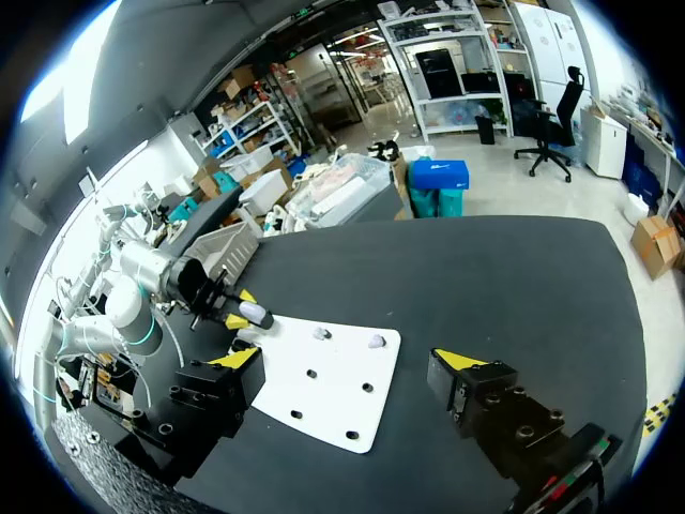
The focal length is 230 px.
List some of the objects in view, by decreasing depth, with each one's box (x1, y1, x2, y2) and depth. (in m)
- cardboard box: [242, 135, 264, 153], 3.275 m
- cardboard box: [193, 157, 220, 199], 2.794 m
- cardboard box: [224, 103, 247, 121], 2.776 m
- black trash can: [475, 116, 494, 145], 1.815 m
- blue box: [409, 160, 469, 190], 1.134 m
- grey plastic basket: [184, 223, 259, 285], 0.516 m
- white board with holes: [245, 316, 400, 454], 0.259 m

